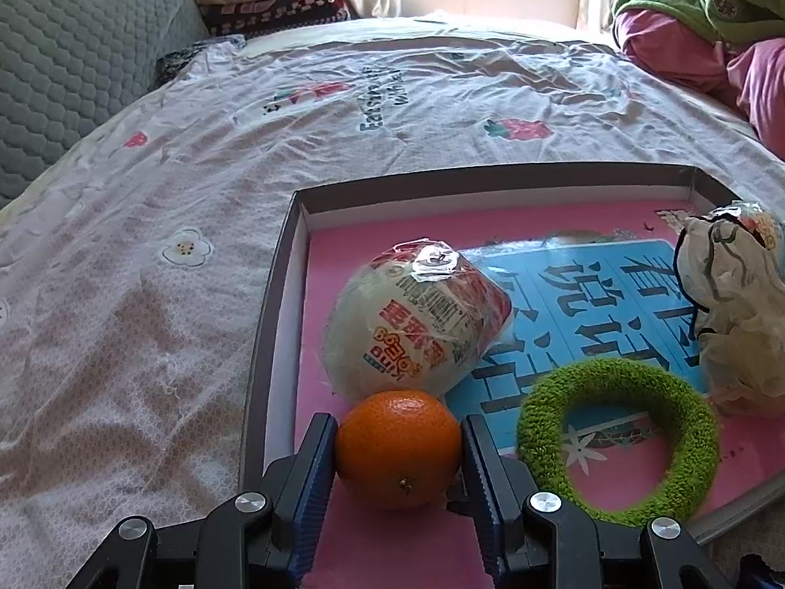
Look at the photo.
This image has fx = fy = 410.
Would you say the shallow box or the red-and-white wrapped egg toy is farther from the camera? The shallow box is the farther one.
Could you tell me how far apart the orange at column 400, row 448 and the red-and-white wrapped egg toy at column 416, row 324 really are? About 41 mm.
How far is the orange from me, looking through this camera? About 101 mm.
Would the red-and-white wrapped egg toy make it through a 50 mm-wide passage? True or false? false
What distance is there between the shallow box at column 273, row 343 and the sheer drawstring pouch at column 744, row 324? 177 mm
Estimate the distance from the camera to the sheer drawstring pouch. I'd estimate 104 mm.
